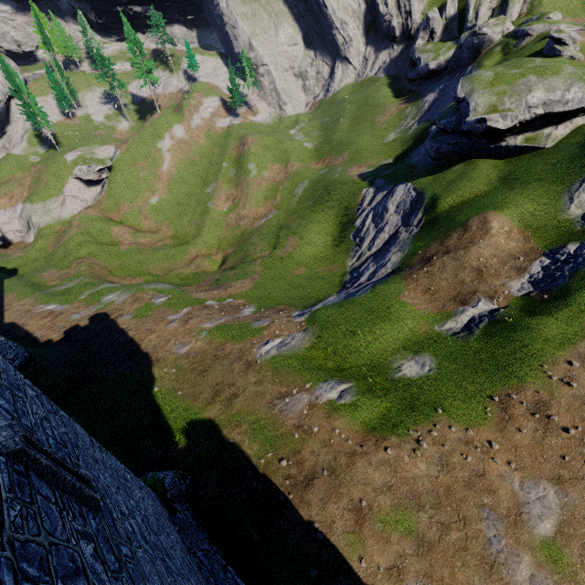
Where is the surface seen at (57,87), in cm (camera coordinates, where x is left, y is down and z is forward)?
(5014, -4372, 6231)

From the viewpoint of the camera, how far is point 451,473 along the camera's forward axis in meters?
13.0

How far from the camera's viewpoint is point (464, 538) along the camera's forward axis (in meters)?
11.3

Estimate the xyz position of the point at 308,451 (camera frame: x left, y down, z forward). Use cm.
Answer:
(-83, 819, 1511)

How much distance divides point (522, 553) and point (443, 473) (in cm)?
325

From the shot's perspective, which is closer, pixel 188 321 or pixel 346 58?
pixel 188 321

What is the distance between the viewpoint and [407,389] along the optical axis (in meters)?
17.2

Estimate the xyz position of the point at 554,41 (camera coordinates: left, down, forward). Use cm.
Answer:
(-2854, -2734, 3188)

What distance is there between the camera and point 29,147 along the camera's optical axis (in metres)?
62.9

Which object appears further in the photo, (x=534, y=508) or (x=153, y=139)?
(x=153, y=139)

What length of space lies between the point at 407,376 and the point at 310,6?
85.0 meters

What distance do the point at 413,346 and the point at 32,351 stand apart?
30.8 metres

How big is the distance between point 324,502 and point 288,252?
31768mm

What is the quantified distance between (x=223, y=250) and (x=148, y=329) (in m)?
24.9

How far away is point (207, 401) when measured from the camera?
19.6m

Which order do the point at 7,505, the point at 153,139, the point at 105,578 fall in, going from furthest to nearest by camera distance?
the point at 153,139 > the point at 105,578 > the point at 7,505

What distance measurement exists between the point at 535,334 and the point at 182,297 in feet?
102

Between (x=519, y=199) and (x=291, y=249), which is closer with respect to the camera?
(x=519, y=199)

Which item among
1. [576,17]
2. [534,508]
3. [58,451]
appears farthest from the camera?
[576,17]

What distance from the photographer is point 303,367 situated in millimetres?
20312

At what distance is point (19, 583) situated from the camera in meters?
2.88

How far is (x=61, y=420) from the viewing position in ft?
25.8

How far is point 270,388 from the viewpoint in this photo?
19312 millimetres
